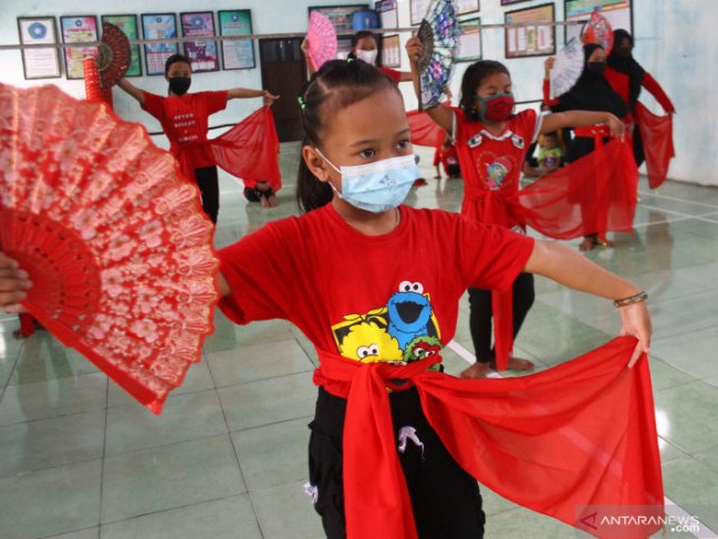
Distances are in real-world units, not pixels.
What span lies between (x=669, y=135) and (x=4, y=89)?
6.20 m

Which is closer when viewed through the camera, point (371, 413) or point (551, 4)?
point (371, 413)

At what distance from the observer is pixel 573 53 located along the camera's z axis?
524cm

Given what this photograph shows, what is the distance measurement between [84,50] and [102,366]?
6.90 metres

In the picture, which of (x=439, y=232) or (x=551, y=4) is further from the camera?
(x=551, y=4)

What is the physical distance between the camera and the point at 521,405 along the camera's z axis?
1.57 metres

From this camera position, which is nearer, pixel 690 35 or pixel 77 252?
pixel 77 252

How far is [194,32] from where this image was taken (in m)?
13.9

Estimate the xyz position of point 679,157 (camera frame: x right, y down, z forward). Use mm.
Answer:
(3536, -1231, 7940)

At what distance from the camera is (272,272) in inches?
51.9

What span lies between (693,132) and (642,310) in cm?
704

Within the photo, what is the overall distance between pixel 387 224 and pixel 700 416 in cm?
196

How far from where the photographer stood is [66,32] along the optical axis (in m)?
13.1

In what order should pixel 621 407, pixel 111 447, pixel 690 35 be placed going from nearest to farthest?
pixel 621 407 < pixel 111 447 < pixel 690 35

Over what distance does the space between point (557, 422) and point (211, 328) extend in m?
0.86

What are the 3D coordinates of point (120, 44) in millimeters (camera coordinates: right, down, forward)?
(-1531, -1439, 4631)

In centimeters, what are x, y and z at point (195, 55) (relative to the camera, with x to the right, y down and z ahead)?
(-306, -399, 1349)

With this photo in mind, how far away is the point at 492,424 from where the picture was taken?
1.53 meters

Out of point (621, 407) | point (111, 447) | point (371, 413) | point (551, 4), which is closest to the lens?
point (371, 413)

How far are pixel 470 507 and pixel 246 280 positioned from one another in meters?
0.66

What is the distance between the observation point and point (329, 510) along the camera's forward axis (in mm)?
1466

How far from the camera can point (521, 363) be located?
11.0 feet

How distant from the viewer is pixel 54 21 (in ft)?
42.7
